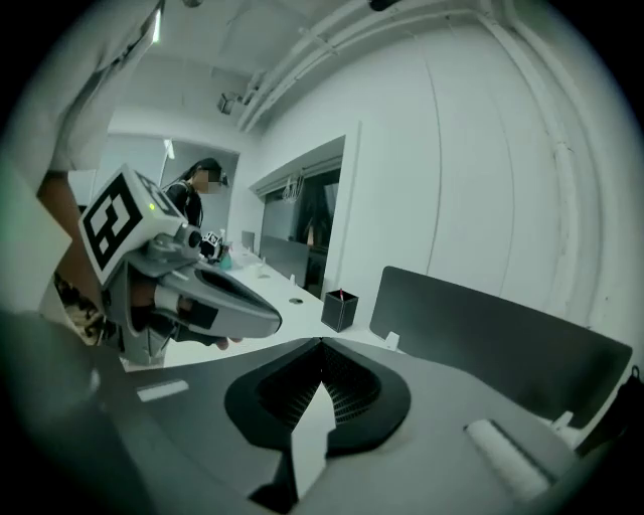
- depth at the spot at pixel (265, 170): 71.8 inches.
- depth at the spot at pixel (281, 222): 75.1 inches.
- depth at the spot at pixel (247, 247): 68.8 inches.
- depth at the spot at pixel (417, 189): 22.4 inches.
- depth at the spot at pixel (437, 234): 20.4 inches.
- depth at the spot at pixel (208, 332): 3.6 inches.
